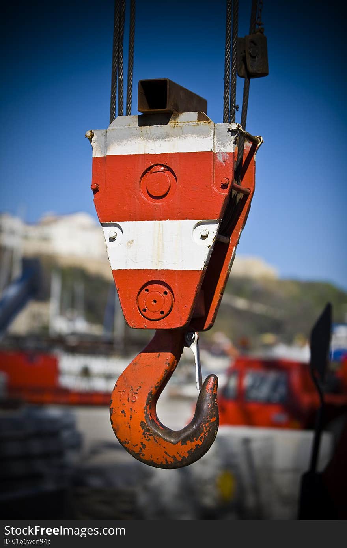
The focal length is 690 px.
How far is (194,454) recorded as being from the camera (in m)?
2.36

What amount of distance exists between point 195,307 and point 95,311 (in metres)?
75.6

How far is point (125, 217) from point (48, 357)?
51.0 ft

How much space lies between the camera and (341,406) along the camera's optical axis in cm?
688

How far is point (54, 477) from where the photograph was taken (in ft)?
26.8

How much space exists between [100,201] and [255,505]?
4.48m

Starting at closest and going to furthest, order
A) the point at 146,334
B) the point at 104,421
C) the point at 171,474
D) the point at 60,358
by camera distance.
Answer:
the point at 171,474, the point at 104,421, the point at 60,358, the point at 146,334

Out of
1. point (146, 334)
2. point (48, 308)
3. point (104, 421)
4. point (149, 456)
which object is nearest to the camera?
point (149, 456)

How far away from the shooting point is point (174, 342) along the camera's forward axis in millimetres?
2553

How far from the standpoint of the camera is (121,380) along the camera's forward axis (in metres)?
2.50

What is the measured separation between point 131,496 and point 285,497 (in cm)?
268

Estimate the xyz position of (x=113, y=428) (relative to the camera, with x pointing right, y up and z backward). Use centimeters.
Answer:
(-22, -56, -252)

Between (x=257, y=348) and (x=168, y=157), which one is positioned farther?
(x=257, y=348)

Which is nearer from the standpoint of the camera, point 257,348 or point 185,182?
point 185,182

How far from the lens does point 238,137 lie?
98.5 inches

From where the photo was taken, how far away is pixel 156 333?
2611 millimetres

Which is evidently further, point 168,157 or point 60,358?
point 60,358

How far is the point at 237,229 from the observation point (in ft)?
8.95

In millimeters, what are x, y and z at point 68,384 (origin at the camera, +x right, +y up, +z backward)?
(-3446, -3601, -22547)

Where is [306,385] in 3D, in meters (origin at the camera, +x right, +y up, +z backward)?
(1.66, -1.39, -8.58)

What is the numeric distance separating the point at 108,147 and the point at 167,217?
0.37m

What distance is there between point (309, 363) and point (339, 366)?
17.7 feet

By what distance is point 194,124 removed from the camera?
2467 mm
